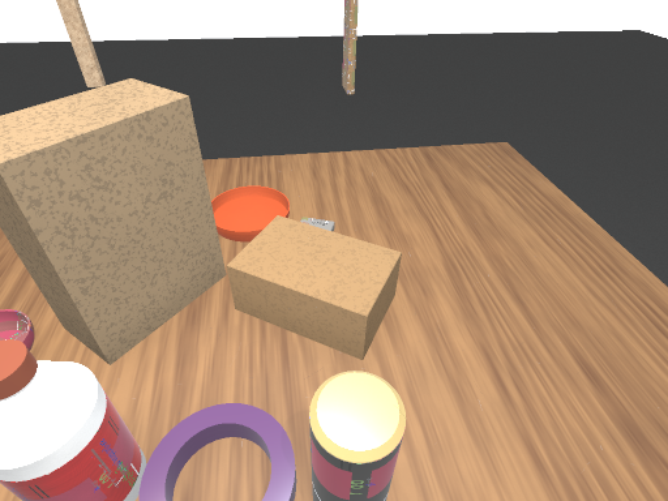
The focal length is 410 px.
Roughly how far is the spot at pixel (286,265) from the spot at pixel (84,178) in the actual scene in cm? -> 19 cm
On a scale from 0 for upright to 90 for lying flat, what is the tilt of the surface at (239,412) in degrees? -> 90°
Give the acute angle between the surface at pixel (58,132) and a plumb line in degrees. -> 90°
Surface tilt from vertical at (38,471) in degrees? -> 0°
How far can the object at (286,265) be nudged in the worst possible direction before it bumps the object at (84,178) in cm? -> 4 cm
